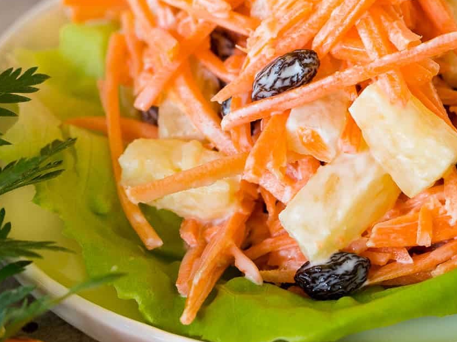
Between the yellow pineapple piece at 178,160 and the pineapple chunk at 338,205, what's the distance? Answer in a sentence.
The direct distance between the yellow pineapple piece at 178,160 and the pineapple chunk at 338,205 works out to 3.4 cm.
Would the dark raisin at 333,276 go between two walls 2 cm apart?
yep
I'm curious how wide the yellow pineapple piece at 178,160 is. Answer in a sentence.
Measured across, the yellow pineapple piece at 178,160 comes to 1.5 cm.
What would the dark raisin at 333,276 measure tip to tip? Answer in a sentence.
The actual length of the dark raisin at 333,276 is close to 1.4 cm.
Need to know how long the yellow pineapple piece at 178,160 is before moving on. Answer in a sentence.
The estimate for the length of the yellow pineapple piece at 178,160 is 2.4 cm.
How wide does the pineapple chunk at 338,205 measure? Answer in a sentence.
The span of the pineapple chunk at 338,205 from edge to edge is 1.4 cm.
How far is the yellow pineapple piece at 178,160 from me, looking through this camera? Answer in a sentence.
The range from the camera to the yellow pineapple piece at 178,160 is 29.8 cm.
